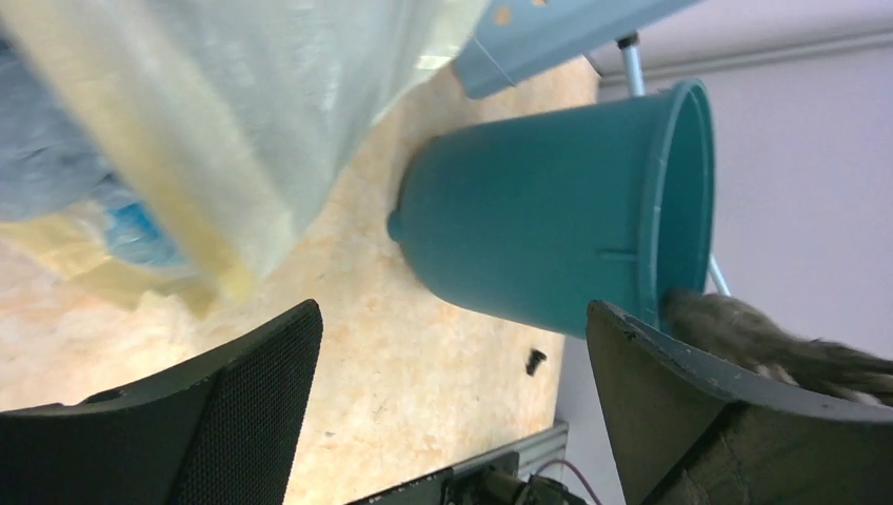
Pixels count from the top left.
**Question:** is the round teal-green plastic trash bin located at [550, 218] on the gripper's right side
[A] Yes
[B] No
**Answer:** A

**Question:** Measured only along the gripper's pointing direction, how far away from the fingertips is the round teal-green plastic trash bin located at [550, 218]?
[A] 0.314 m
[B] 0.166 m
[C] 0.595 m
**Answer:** B

